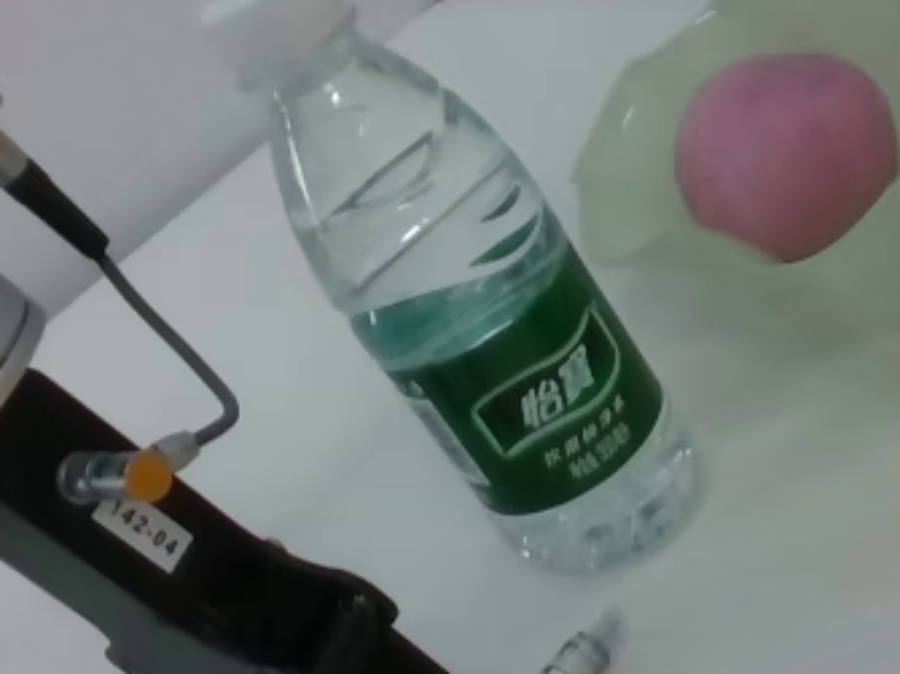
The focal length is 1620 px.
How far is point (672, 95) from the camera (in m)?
0.543
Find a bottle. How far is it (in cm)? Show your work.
Position in the image: (428, 234)
Edges: (353, 326), (542, 193)
Size in pixels = sqrt((542 - 353)^2 + (326 - 193)^2) = 231 px
Actual size: about 5.8 cm
Depth = focal length * actual size / size in pixels = 1620 * 5.8 / 231 = 40.7 cm
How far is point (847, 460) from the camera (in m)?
0.425
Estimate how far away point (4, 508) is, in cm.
30.1
